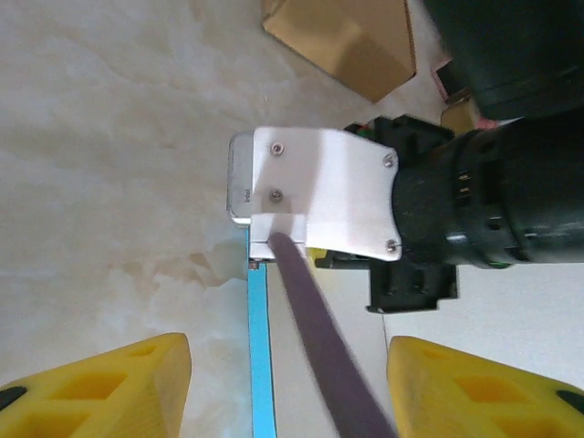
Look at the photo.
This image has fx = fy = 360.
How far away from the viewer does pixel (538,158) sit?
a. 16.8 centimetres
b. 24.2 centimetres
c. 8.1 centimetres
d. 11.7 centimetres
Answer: d. 11.7 centimetres
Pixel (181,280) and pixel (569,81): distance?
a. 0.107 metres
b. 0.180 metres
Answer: b. 0.180 metres
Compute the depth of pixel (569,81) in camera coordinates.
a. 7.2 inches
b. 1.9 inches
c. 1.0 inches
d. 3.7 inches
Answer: d. 3.7 inches
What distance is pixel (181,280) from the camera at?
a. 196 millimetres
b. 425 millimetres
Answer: a. 196 millimetres
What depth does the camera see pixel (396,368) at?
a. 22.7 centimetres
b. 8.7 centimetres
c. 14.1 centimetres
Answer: b. 8.7 centimetres
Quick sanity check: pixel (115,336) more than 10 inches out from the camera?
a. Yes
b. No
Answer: b. No
